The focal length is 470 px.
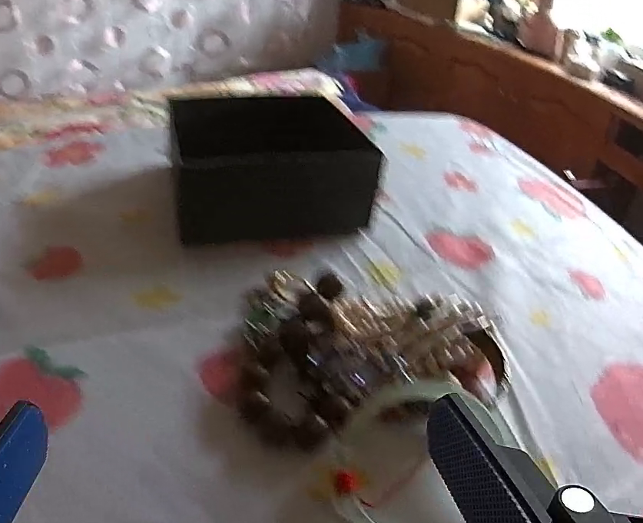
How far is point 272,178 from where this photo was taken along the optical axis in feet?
0.879

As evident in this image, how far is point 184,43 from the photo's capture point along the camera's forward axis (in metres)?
1.925

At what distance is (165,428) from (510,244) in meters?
0.272

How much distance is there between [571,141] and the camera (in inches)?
50.90

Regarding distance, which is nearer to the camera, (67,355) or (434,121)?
(67,355)

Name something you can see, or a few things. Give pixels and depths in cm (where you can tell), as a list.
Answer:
- open black box [274,184]: 27.1 cm
- pale green bangle [401,515]

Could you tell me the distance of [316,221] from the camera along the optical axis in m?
0.298

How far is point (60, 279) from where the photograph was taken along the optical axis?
0.241 m

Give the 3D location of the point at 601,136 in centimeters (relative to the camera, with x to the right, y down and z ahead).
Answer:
(84.4, -36.1, 119.1)

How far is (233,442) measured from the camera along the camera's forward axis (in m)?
0.181

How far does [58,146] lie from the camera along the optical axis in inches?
14.90

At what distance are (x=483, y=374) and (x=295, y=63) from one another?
2.241 meters

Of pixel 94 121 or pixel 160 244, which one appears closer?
pixel 160 244

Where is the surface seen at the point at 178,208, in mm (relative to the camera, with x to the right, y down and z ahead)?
(-81, -31, 260)

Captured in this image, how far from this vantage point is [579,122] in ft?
4.092

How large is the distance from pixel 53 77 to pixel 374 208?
6.511 ft

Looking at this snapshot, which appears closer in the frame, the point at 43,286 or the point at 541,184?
the point at 43,286

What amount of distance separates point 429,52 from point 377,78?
289 mm
